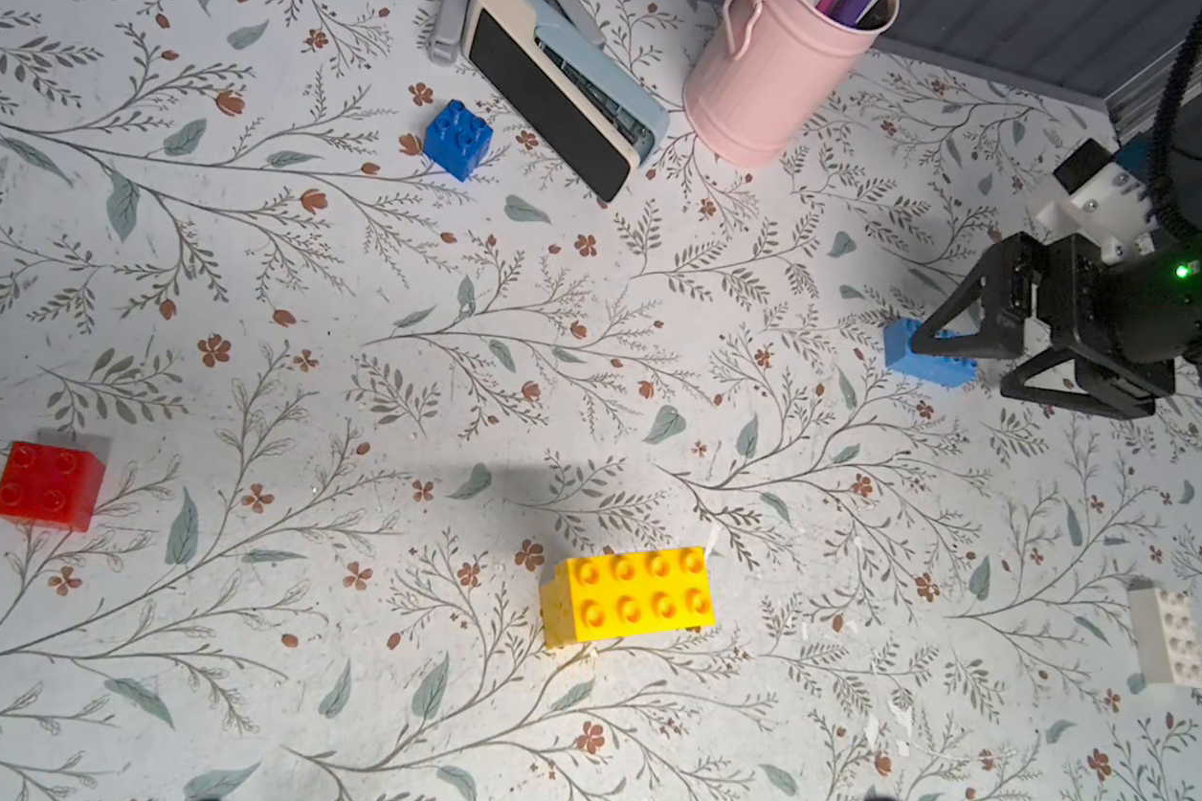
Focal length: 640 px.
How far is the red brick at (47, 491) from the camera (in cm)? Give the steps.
Actual span: about 3.3 cm
Opposite edges: (42, 525), (55, 446)
Span in pixels = sqrt((55 - 42)^2 + (525 - 446)^2) = 80 px
Distance from the camera = focal length * actual span / span in pixels = 640 * 3.3 / 80 = 26.4 cm
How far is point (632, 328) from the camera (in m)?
0.423
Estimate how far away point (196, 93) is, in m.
0.379
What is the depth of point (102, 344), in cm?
32.7
